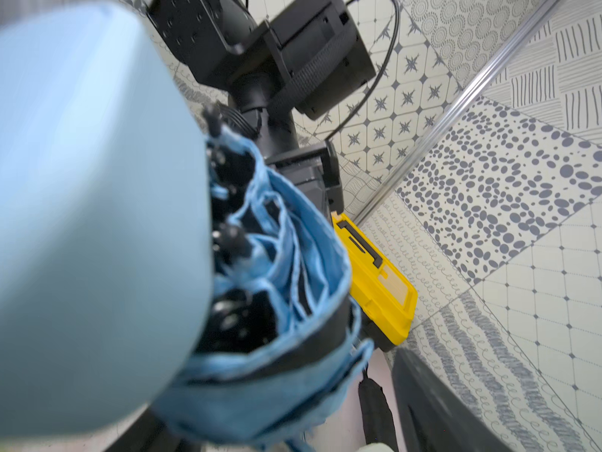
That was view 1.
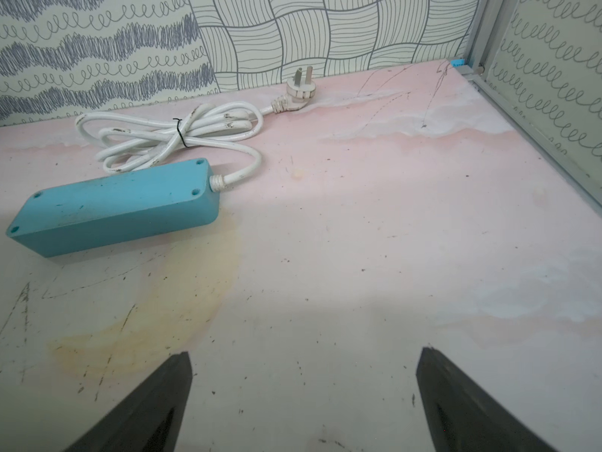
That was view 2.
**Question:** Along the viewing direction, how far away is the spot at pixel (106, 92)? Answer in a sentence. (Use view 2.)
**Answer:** I'd say 15.3 inches.

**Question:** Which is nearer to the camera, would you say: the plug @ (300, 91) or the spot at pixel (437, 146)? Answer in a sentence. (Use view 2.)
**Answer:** Pretty sure it's the spot at pixel (437, 146).

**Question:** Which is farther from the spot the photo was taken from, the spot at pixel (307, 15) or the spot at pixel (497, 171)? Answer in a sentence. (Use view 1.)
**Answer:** That would be the spot at pixel (497, 171).

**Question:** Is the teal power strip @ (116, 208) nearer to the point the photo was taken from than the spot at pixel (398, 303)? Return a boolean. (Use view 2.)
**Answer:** false

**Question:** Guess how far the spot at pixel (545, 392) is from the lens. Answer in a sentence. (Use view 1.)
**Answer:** Its depth is about 17.2 inches.

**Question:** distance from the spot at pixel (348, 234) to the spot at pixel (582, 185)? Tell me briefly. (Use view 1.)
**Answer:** ~17.7 inches

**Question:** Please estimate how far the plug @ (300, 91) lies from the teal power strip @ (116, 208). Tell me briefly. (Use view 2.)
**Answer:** Close to 8.4 inches.

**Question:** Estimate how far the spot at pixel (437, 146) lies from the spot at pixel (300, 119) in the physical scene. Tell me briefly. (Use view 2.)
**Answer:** About 6.0 inches.

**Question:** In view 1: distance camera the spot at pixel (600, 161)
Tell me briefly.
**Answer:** Approximately 18.4 inches.

